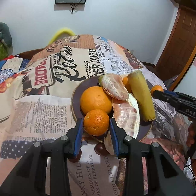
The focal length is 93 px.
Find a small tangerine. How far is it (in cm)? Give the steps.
Pixel: (96, 120)
Opposite edges: (95, 136), (96, 109)
Size in the image = sqrt((96 - 95)**2 + (136 - 109)**2) = 27 px
True size ~ 3.6 cm
Distance from the camera = focal length * true size / size in the image = 93 * 3.6 / 27 = 12.4 cm
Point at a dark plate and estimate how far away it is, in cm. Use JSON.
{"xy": [73, 98], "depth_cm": 18.6}
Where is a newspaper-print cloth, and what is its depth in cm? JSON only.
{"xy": [39, 108], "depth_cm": 16.0}
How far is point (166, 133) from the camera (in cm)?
17.4
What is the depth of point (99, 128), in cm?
11.1
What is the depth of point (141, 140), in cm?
15.0
